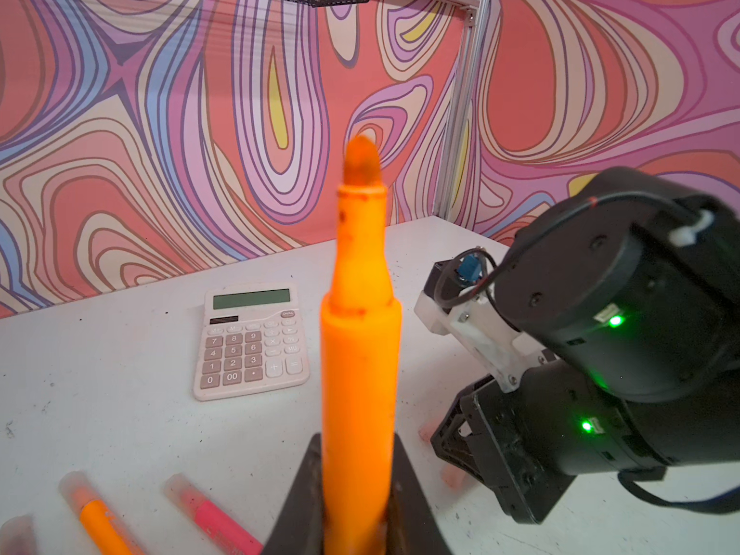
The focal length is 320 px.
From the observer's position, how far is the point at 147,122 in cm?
45.0

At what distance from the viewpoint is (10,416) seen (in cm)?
28.8

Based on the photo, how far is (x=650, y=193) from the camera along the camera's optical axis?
11.0 centimetres

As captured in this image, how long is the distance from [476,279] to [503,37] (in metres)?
0.695

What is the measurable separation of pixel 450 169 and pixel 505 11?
0.320 meters

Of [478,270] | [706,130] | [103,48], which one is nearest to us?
[478,270]

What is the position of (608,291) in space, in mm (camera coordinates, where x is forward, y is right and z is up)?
(108, 76, -4)

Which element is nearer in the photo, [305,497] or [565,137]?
[305,497]

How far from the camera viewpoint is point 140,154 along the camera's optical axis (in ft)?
1.506

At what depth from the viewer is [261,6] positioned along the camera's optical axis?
0.486 meters

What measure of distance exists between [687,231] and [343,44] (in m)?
0.636

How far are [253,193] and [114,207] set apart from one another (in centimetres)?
21.3

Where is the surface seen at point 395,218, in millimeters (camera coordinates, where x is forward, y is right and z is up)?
(835, 62, 143)

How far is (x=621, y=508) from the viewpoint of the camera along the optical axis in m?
0.280

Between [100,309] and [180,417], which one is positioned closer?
[180,417]

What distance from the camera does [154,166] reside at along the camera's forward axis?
476 mm

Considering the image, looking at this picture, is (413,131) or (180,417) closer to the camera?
(180,417)

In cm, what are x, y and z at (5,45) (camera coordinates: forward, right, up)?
(34.4, -42.2, 25.0)

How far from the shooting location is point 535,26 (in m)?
0.644

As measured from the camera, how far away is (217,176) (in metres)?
0.536

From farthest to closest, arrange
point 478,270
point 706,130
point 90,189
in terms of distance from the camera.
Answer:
1. point 706,130
2. point 90,189
3. point 478,270

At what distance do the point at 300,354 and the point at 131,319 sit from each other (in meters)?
0.246

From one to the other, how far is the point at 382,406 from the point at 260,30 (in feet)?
2.012
